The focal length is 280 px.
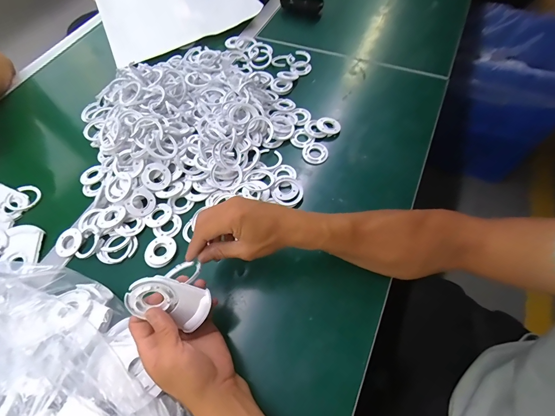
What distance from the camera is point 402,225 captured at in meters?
0.335

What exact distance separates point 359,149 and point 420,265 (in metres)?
0.225

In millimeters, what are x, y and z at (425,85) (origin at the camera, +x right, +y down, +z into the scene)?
(305, -252, 579)

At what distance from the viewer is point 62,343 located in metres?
0.328

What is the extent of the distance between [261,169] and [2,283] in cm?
36.4

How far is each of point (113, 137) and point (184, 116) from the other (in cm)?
13.2

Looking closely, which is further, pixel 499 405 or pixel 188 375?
pixel 499 405

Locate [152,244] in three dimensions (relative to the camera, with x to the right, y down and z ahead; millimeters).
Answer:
(-189, 55, 425)

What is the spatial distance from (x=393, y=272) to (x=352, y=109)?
33.8 cm

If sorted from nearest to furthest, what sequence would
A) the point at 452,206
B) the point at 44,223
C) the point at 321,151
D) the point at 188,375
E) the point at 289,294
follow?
the point at 188,375 < the point at 289,294 < the point at 321,151 < the point at 44,223 < the point at 452,206

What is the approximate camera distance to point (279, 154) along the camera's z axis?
1.649 feet

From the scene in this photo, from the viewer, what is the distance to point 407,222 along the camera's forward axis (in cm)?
33.8

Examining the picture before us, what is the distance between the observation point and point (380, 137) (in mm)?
515

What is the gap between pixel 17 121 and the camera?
701 millimetres

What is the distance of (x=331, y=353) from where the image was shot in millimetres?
346

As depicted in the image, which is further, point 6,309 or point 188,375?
point 6,309

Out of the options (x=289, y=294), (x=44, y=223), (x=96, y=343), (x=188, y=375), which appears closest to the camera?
(x=188, y=375)

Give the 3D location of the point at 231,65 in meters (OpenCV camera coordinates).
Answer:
(-0.102, -0.315, 0.623)

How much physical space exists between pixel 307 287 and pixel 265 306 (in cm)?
6.3

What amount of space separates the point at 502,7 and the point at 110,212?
1.398 meters

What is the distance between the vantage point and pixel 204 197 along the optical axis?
46.4cm

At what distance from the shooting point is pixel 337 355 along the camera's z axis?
344mm

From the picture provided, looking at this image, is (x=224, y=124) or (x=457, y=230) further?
(x=224, y=124)
